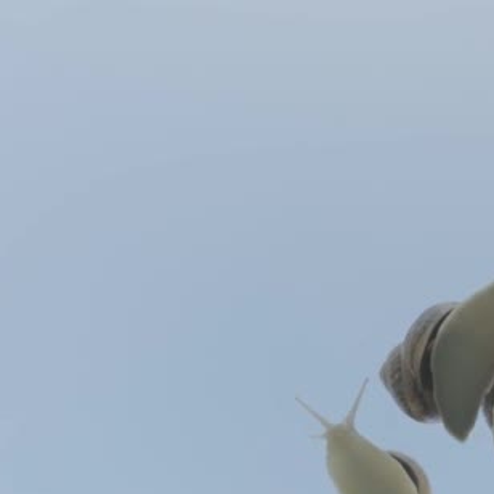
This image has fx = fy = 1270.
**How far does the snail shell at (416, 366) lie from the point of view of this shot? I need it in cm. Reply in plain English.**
Seen from the camera, the snail shell at (416, 366) lies at a depth of 31.0 cm.

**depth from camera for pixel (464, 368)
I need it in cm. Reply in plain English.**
Pixel (464, 368) lies at roughly 30.0 cm from the camera.

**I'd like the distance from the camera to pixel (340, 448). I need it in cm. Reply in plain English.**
The distance from the camera to pixel (340, 448) is 30.7 cm.

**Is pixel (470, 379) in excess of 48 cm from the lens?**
No

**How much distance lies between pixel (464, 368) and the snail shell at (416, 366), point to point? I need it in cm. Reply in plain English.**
The segment joining pixel (464, 368) and the snail shell at (416, 366) has a length of 1.5 cm.

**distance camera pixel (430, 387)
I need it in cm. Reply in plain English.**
Measured from the camera, pixel (430, 387) is 31.0 cm away.

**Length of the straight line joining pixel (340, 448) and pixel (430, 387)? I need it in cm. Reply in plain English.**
The direct distance between pixel (340, 448) and pixel (430, 387) works out to 2.6 cm.

